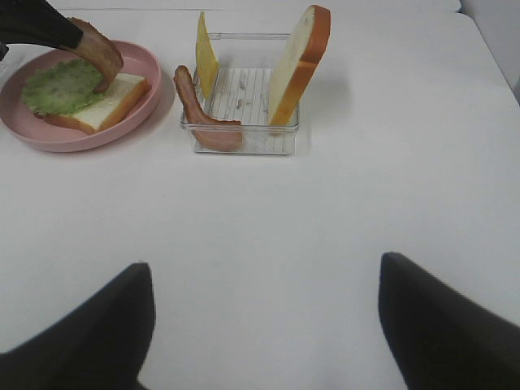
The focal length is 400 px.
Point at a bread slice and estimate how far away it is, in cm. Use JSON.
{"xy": [123, 93], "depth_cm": 51.7}
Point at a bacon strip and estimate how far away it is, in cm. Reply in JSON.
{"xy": [224, 141], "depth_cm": 46.6}
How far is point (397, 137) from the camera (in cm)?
48.8
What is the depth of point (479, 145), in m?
0.476
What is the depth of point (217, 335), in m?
0.346
